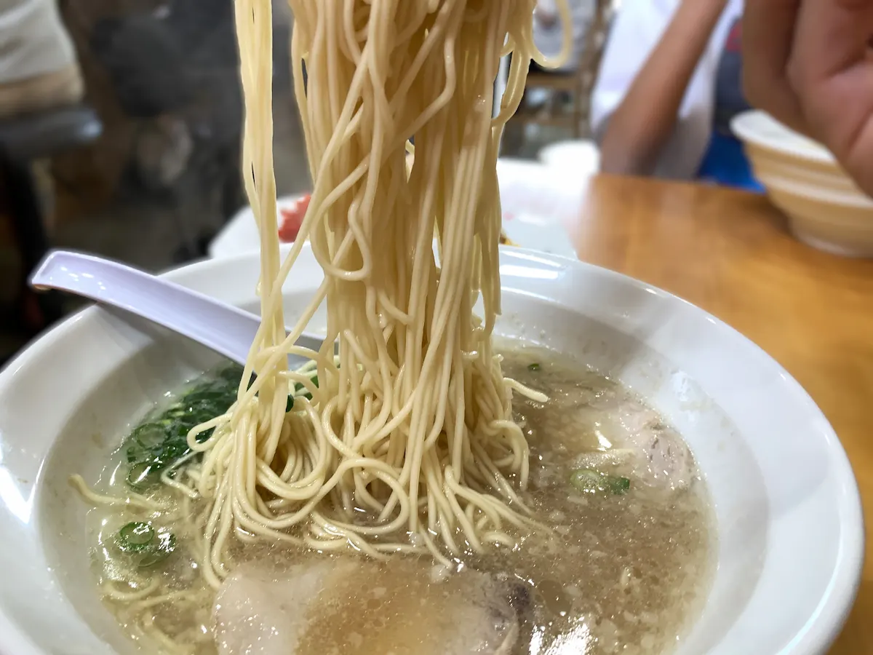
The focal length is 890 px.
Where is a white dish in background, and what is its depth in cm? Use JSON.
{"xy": [520, 204], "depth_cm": 43.8}
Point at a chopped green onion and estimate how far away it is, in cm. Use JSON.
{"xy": [598, 482], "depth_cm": 25.8}
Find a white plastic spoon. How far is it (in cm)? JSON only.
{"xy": [158, 303], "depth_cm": 27.3}
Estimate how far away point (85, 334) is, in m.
0.256
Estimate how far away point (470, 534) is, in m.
0.237
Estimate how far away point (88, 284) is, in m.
0.270
